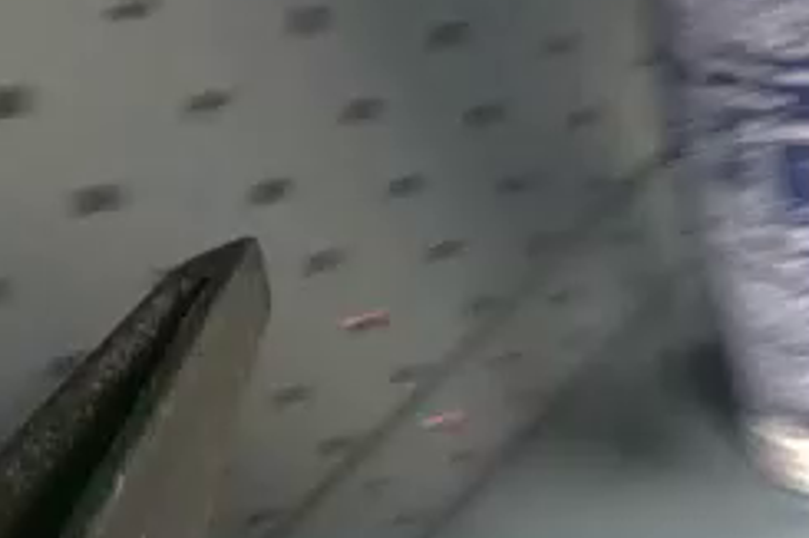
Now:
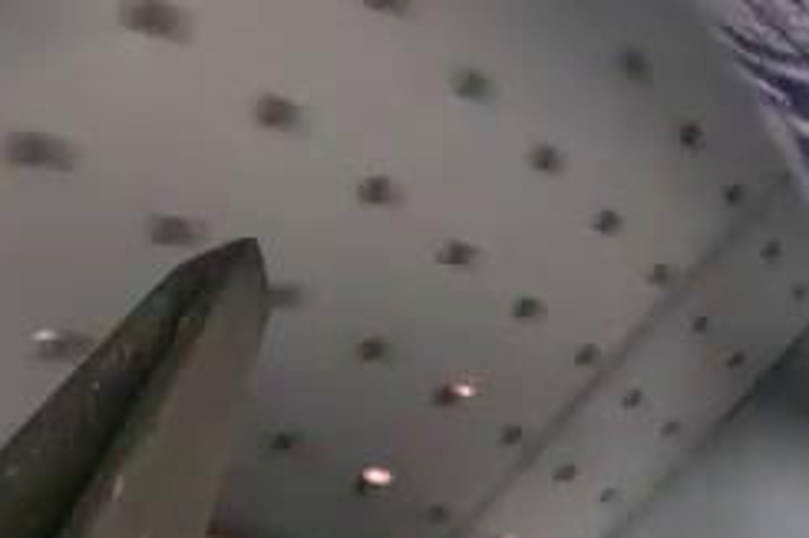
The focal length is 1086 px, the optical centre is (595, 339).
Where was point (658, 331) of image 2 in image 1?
[468, 359]
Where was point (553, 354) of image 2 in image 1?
[379, 370]
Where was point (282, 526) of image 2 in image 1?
hidden
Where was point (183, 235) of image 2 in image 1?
[94, 209]
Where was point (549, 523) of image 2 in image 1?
out of view
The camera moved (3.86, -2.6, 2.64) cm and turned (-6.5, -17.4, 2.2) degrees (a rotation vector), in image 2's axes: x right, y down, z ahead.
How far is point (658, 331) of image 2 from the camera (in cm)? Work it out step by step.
In image 1: (468, 359)
Lens distortion: small
Without the rotation = (468, 359) rotated by (6.5, 17.4, -2.2) degrees = (800, 233)
Parallax in x = 800 - 658 = 142 px
Pixels from centre = 800 - 595 = 205 px
Depth = (focal length · move right - pixels from centre · move ahead) / parallax = (1086 · 3.86 - 205 · 2.64) / 142 = (4191.96 - 541.2) / 142 = 3650.76 / 142 = 25.7 cm
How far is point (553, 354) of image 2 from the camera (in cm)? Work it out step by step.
In image 1: (379, 370)
Lens distortion: small
Without the rotation = (379, 370) rotated by (6.5, 17.4, -2.2) degrees = (711, 248)
Parallax in x = 711 - 553 = 158 px
Pixels from centre = 711 - 595 = 116 px
Depth = (focal length · move right - pixels from centre · move ahead) / parallax = (1086 · 3.86 - 116 · 2.64) / 158 = (4191.96 - 306.24) / 158 = 3885.72 / 158 = 24.6 cm
